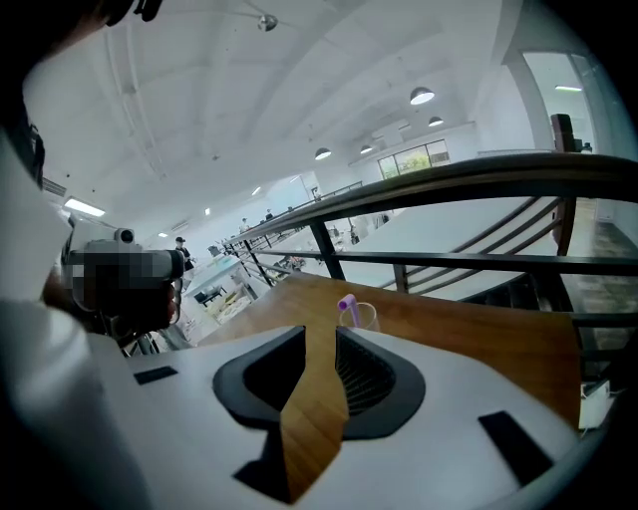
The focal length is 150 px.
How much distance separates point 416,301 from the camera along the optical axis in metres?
0.357

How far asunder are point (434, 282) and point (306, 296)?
2.347 meters

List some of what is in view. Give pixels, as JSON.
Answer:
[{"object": "wooden table", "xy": [479, 339]}, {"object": "small clear cup", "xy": [364, 317]}, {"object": "purple straw", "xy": [347, 305]}]

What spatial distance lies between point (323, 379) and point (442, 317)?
31.0 cm

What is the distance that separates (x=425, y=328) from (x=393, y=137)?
23.349 feet

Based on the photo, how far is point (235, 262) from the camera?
6.195 ft

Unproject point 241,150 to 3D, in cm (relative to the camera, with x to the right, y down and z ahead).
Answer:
(-242.8, -329.8, 397.4)

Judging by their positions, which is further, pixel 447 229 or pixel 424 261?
pixel 447 229

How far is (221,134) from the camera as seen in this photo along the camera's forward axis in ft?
9.676

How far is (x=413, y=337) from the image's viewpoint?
0.906 feet

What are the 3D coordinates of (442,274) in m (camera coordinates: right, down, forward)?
(1.803, 0.305, 1.796)

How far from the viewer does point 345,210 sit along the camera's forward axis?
1.573 ft

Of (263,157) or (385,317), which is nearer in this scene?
(385,317)

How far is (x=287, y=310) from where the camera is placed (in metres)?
0.552

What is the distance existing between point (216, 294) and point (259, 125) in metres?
4.426

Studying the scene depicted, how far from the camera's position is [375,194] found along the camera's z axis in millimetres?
377

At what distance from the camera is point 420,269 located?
2.068 m

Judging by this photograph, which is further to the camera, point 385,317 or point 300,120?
point 300,120
